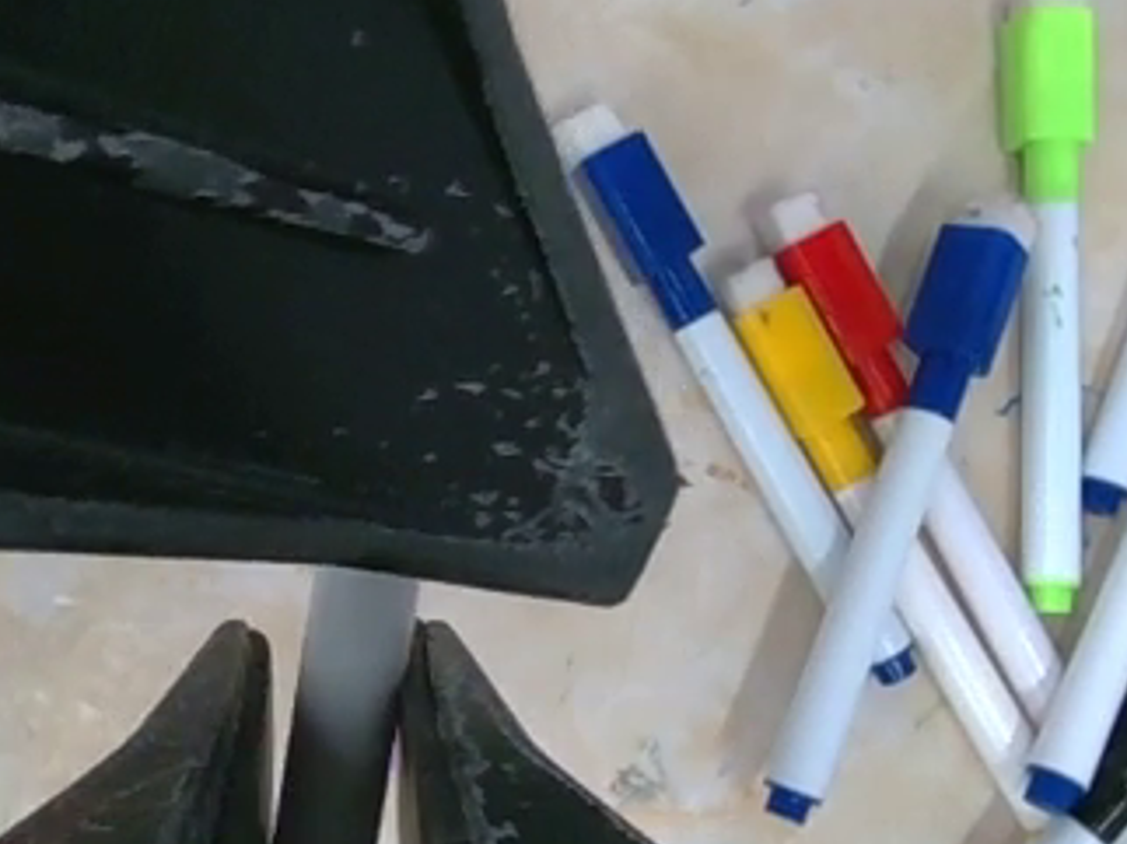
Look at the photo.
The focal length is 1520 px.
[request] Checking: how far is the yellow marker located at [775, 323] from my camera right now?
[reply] 25.7cm
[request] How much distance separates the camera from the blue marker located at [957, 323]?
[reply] 25.2cm
